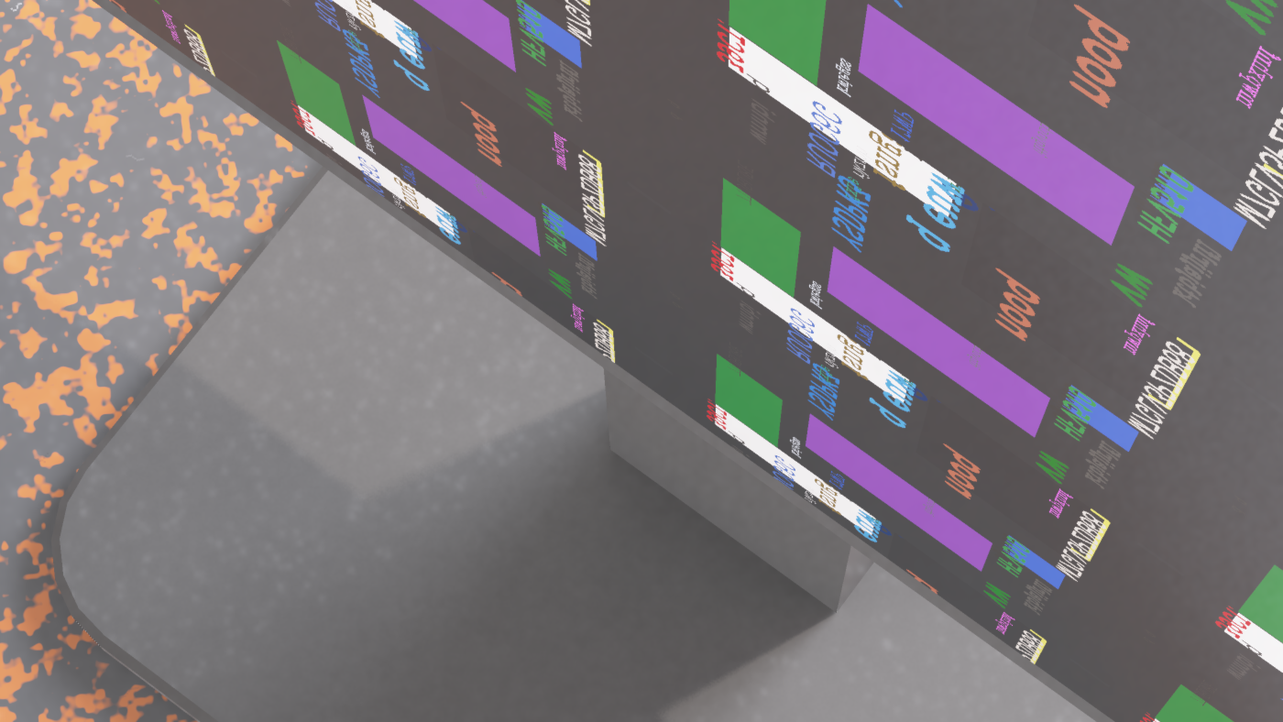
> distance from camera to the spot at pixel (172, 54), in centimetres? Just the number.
60.0
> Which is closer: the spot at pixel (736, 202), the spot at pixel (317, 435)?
spot at pixel (736, 202)
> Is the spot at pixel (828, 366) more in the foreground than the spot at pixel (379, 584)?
Yes
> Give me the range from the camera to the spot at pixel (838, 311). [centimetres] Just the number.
46.2
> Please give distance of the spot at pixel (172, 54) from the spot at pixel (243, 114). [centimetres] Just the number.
12.5
